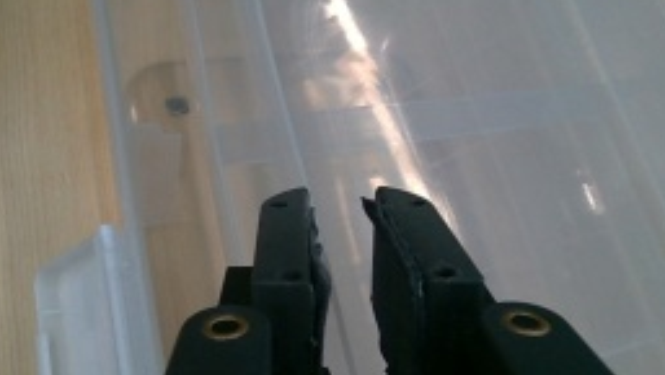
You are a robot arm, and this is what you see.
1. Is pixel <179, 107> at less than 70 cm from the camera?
yep
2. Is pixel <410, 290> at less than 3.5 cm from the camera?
nope
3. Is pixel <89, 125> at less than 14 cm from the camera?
nope
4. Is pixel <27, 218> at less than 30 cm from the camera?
yep
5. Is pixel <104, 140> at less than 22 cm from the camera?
nope
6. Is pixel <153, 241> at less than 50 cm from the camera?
yep
